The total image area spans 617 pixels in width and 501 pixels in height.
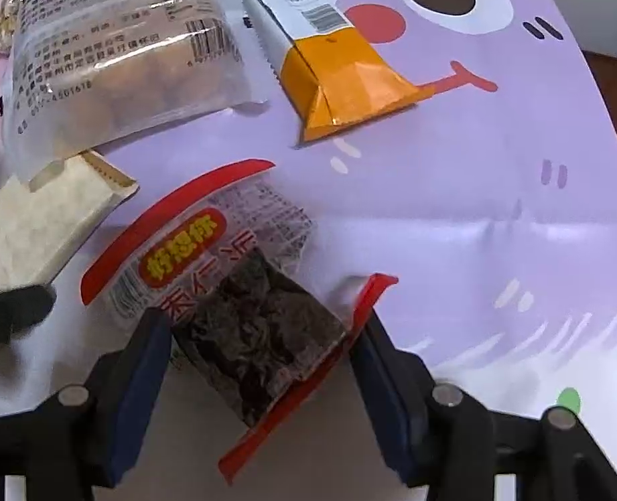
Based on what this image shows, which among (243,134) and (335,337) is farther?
(243,134)

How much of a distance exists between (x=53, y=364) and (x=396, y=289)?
0.129m

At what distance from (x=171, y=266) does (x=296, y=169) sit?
60mm

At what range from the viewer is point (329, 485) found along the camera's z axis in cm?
11.3

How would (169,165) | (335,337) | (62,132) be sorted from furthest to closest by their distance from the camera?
(169,165)
(62,132)
(335,337)

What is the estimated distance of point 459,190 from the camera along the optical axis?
5.72 inches

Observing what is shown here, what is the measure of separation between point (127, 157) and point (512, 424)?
16.9 centimetres

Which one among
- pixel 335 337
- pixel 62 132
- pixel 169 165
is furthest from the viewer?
pixel 169 165

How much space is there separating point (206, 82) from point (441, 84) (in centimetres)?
10.1

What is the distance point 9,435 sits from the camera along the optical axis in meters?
0.060

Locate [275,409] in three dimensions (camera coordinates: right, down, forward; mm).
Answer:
(-8, 43, 105)

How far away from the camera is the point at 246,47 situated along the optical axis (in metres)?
0.162

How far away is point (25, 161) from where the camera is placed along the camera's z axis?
0.127 metres

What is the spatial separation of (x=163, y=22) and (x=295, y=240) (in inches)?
3.69

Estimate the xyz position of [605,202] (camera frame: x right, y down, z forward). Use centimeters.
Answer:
(12.6, -1.6, 13.9)

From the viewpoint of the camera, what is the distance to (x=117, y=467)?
65 mm

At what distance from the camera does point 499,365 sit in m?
0.122

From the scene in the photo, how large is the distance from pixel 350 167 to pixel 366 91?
30mm

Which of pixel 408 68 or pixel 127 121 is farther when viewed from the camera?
pixel 408 68

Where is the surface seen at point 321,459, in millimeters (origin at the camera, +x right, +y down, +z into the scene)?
(6, 65, 116)

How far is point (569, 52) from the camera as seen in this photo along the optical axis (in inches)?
6.64

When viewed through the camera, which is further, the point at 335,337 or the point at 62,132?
the point at 62,132

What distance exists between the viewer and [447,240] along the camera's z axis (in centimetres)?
13.9
